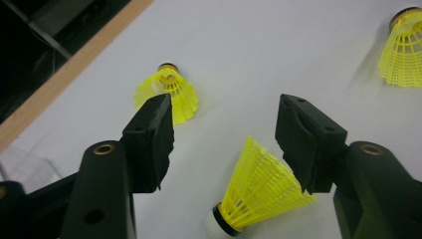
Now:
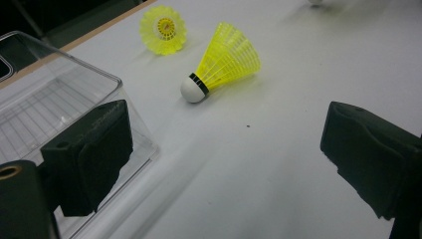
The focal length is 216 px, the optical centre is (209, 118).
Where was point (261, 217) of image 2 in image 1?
out of view
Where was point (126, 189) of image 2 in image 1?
out of view
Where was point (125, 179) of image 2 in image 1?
out of view
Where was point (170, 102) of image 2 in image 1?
[188, 224]
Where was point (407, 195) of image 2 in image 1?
on the gripper
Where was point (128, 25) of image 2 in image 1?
[119, 55]
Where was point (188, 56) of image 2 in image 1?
[201, 130]
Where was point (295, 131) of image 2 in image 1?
out of view
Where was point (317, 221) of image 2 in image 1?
out of view
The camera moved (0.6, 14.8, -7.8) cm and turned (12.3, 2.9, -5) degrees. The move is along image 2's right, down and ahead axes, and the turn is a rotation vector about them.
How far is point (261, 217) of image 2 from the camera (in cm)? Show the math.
Match in image 1: out of view, so can't triangulate
Depth ~ 14.3 cm
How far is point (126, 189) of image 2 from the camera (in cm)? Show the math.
Match in image 1: out of view, so can't triangulate
Depth ~ 17.7 cm
